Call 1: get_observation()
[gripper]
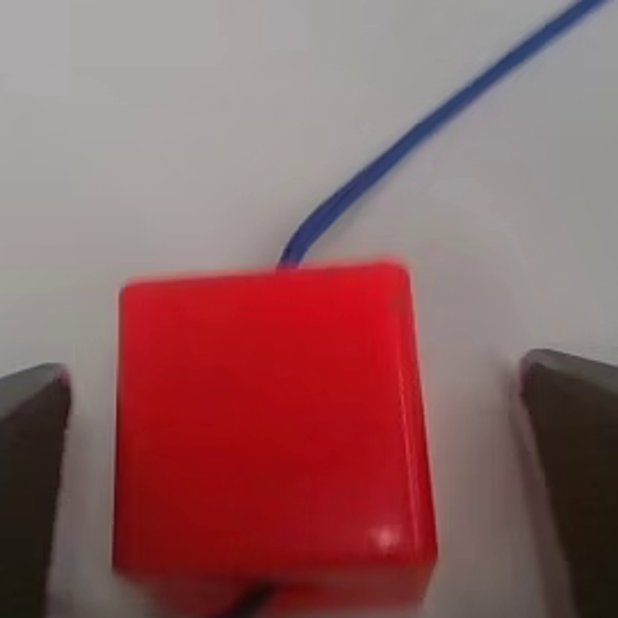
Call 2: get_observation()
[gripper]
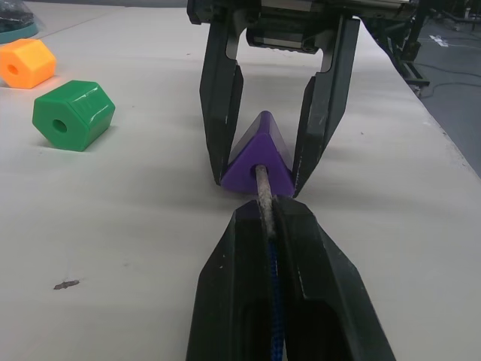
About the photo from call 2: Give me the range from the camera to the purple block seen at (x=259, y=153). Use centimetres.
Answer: It's about 12 cm away.
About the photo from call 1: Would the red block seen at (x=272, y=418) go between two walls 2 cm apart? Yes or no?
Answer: no
